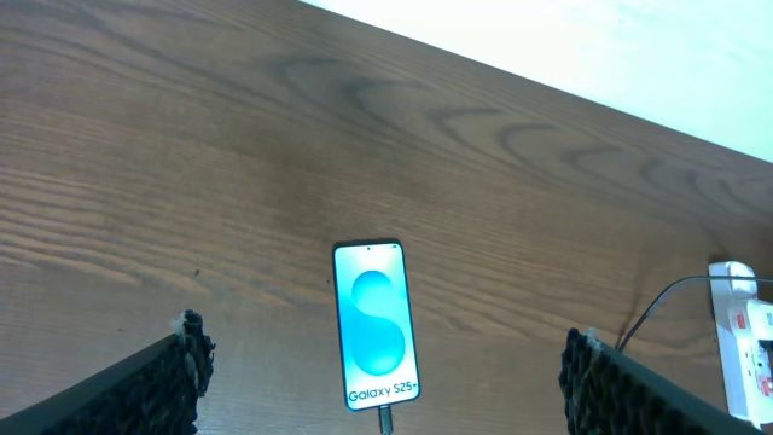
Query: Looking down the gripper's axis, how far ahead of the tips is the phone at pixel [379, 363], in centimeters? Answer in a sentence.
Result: For the fingertips to be even with the phone at pixel [379, 363], the arm must advance 21.1 centimeters.
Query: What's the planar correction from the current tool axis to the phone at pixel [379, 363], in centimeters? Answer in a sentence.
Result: It's 1.0 centimeters left and 22.4 centimeters down in the gripper's frame.
